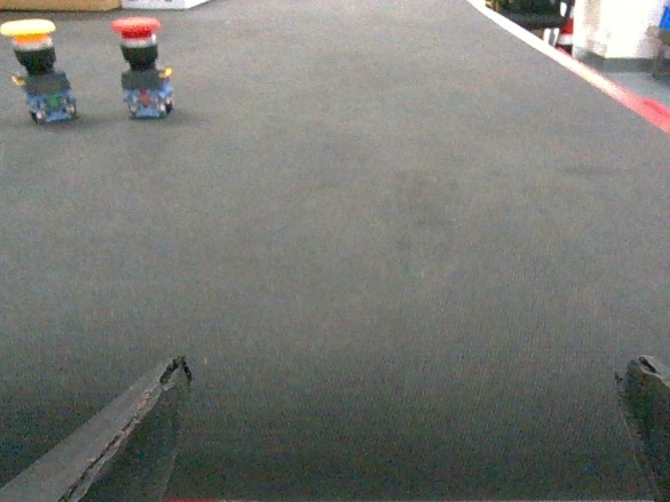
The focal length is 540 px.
Are the camera and point (x=139, y=94) less than 0.3 m apart? Return a boolean. -> False
What's the distance to point (x=424, y=183) from the camera position (m)? Answer in a sentence. -> The camera is separated from point (x=424, y=183) by 0.359 m.
Need depth of point (x=276, y=64) from the camera. Measure in m. Answer in a sentence. -> The z-distance from the camera to point (x=276, y=64) is 0.681 m.
Of point (x=506, y=26) and point (x=318, y=56), which is a longer way from the camera? Answer in a sentence. -> Depth comparison of point (x=506, y=26) and point (x=318, y=56): the farther is point (x=506, y=26).
